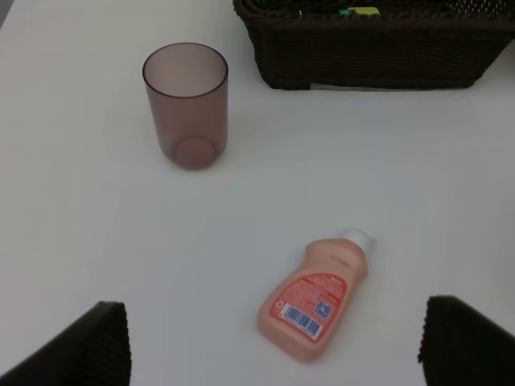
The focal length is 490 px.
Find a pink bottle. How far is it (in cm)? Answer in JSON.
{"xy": [301, 315], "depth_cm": 35.5}
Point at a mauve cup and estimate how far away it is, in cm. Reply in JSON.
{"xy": [185, 74], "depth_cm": 43.8}
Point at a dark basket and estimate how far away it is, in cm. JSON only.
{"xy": [422, 44], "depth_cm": 47.4}
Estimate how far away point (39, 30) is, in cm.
56.6
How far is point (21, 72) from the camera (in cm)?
52.6
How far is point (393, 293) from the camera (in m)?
0.401
